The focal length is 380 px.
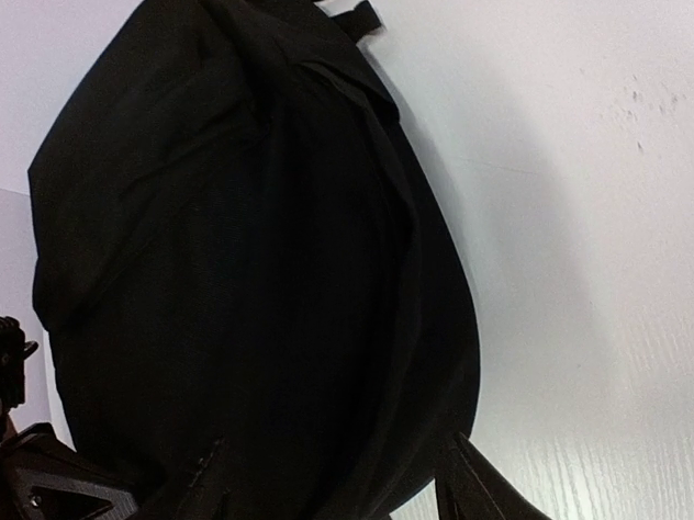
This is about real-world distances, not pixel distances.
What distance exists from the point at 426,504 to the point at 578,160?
22.2 cm

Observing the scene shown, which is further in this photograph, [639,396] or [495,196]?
[495,196]

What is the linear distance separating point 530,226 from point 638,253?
0.211 ft

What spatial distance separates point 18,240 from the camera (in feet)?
2.078

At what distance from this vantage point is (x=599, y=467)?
15.2 centimetres

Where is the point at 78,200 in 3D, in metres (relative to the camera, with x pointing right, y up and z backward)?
(-0.183, 0.041, -0.212)

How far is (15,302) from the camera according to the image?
589 mm

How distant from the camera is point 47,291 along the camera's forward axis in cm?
21.4

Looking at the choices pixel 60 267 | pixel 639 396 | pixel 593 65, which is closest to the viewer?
pixel 639 396

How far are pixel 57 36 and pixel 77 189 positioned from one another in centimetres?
43.0

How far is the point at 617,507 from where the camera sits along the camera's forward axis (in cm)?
14.0

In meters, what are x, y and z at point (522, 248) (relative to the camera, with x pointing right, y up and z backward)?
(0.098, 0.006, -0.196)

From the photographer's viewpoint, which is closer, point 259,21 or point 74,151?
point 259,21

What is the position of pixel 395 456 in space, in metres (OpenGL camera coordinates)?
(0.024, -0.095, -0.164)

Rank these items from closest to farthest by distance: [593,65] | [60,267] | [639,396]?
[639,396] → [593,65] → [60,267]

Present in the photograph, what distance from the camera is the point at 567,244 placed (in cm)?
18.3

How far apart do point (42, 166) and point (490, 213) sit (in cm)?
34.7

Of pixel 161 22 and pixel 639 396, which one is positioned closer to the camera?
pixel 639 396

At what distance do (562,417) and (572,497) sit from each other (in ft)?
0.163

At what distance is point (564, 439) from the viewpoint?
0.166 m

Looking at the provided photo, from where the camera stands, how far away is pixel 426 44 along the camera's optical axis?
0.245 m

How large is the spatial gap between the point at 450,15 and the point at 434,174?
0.133 meters

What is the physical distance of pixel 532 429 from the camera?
17.6 cm
